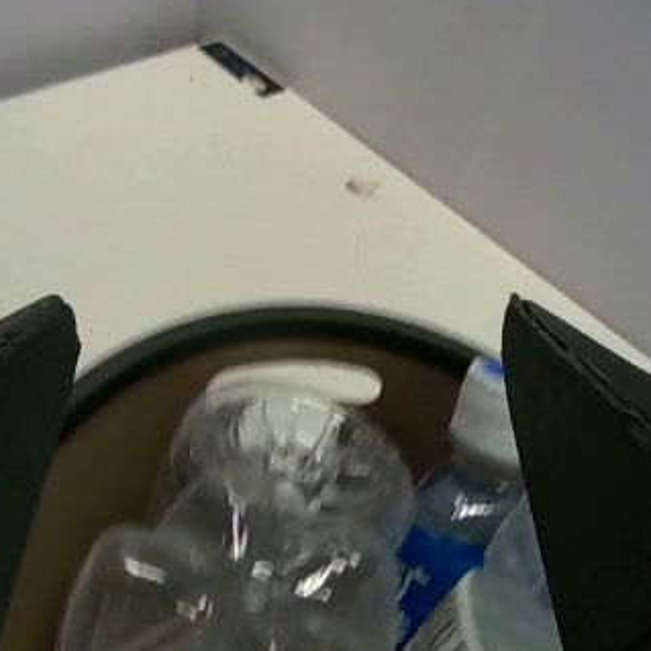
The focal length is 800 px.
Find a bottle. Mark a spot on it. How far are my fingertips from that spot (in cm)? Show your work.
Where the fingertips would meet: at (287, 319), depth ≈ 14.9 cm
Bottle: at (464, 503), depth ≈ 23.9 cm
Forward = object depth − fingertip depth = 23.9 − 14.9 = 9.0 cm
Right of the fingertips ≈ 4.9 cm
Down from the fingertips ≈ 6.5 cm
Total distance = √(forward² + right² + down²) = √(9.0² + 4.9² + 6.5²) = 12.1 cm
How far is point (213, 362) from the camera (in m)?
0.251
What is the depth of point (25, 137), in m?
0.691
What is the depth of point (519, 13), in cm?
61.2
